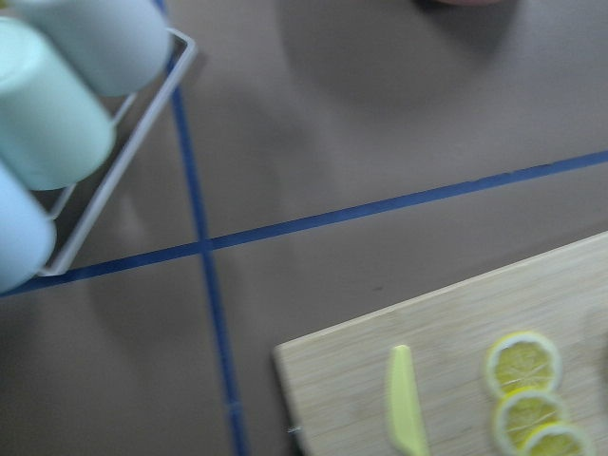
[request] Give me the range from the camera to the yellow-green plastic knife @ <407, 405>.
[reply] From the viewpoint of this photo, the yellow-green plastic knife @ <407, 405> is 352 mm away.
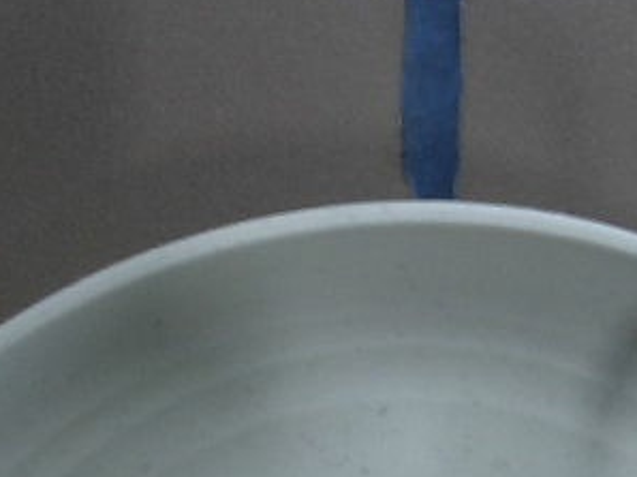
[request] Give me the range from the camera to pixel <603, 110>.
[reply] From the viewpoint of this photo, pixel <603, 110> is 160 mm away.
